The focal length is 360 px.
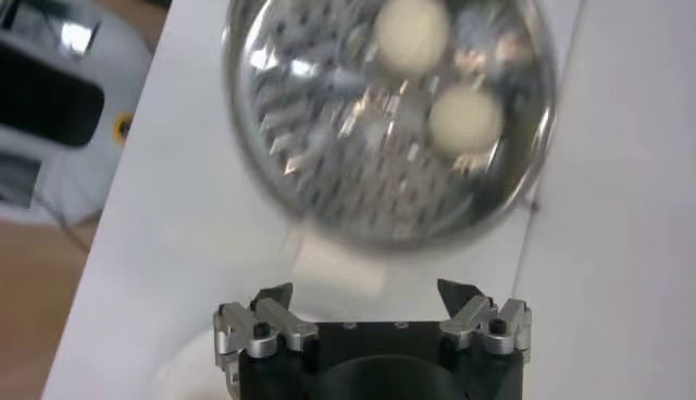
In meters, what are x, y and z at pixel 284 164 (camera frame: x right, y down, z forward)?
(-0.061, -0.039, 0.331)

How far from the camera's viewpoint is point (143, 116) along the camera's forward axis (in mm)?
442

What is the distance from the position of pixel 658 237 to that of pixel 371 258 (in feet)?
2.06

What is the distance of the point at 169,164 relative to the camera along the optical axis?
0.45 meters

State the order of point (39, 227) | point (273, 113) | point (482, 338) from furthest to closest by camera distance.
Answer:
point (39, 227)
point (273, 113)
point (482, 338)

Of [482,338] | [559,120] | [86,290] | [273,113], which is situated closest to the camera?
[482,338]

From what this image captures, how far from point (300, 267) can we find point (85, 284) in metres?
0.31

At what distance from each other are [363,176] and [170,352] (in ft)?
1.10

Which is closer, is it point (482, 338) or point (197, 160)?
point (482, 338)

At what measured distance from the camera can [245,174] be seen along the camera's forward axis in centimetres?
47.1

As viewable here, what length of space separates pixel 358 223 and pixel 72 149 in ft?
2.80

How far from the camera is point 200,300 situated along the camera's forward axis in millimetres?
456

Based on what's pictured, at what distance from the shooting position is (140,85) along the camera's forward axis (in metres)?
0.88

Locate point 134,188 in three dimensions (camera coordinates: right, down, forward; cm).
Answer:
(-26.7, -2.2, 43.9)

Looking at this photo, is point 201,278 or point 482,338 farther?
point 201,278

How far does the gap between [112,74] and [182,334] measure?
73.4 centimetres

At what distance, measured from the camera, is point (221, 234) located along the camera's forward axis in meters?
0.46

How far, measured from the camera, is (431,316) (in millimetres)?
530

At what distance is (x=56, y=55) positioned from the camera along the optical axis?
832 millimetres

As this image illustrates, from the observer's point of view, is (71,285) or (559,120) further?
(71,285)

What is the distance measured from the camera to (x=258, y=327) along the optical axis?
151 mm

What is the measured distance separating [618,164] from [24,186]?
1.25 meters

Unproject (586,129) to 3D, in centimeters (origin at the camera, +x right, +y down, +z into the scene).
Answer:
(39.8, -13.0, 59.9)
